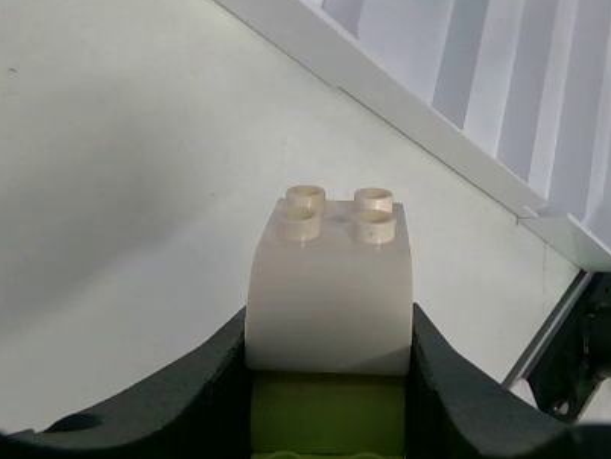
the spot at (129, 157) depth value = 27 centimetres
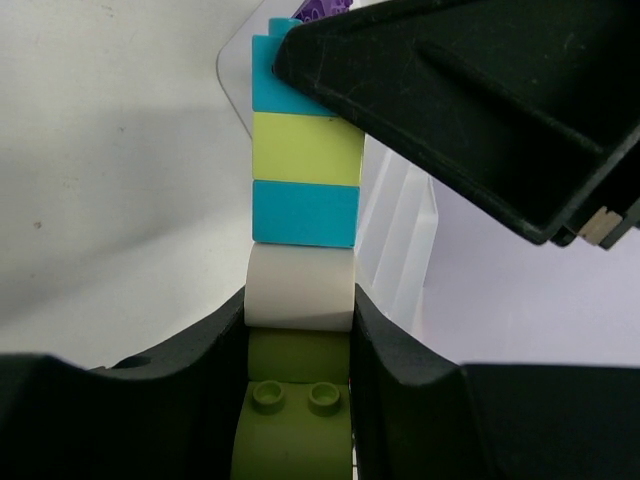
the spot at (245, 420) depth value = 10 centimetres
